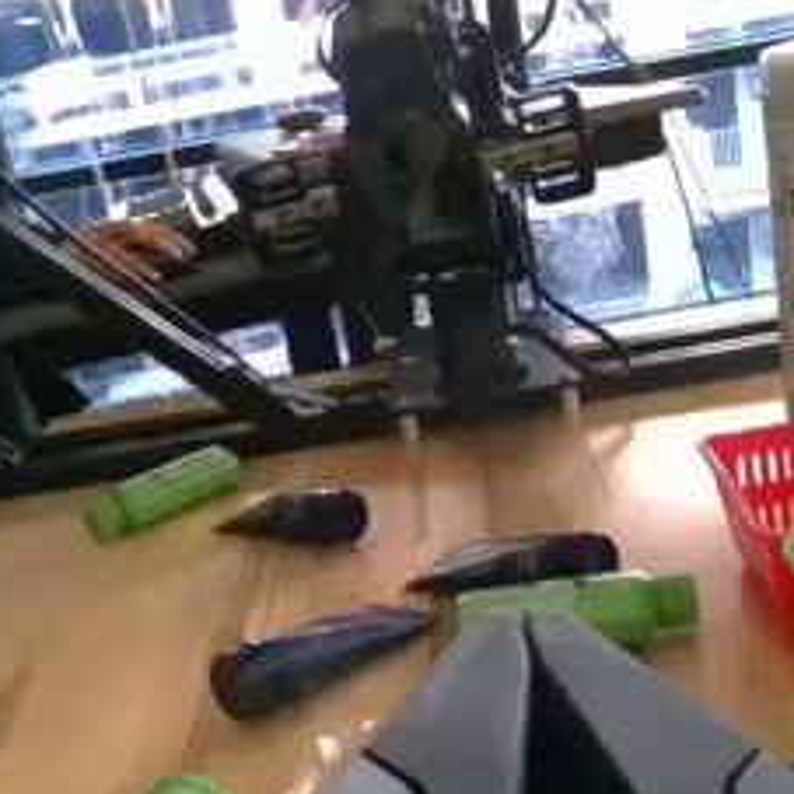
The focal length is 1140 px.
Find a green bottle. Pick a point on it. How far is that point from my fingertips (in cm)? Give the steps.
Where the fingertips would meet: at (539, 651), depth ≈ 10.9 cm
Green bottle: at (145, 501), depth ≈ 66.4 cm
Forward = object depth - fingertip depth = 66.4 - 10.9 = 55.5 cm
Right of the fingertips ≈ -17.6 cm
Down from the fingertips ≈ 0.7 cm
Straight-line distance = sqrt(forward^2 + right^2 + down^2) = sqrt(55.5^2 + (-17.6)^2 + 0.7^2) = 58.2 cm
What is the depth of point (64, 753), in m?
0.453
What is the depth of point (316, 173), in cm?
58.4
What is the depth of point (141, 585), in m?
0.596
